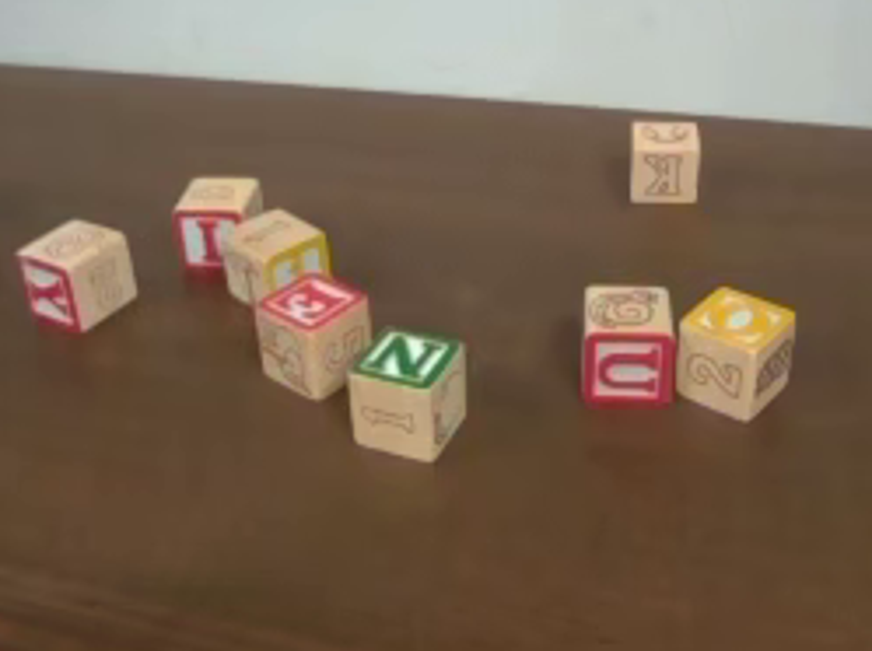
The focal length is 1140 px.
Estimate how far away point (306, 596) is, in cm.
32.6
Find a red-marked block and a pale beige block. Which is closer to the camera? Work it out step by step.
Red-marked block: at (316, 337), depth ≈ 39.7 cm
Pale beige block: at (281, 253), depth ≈ 44.4 cm
Depths: 39.7 < 44.4
Answer: red-marked block
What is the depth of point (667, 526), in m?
0.348
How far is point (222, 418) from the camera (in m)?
0.399
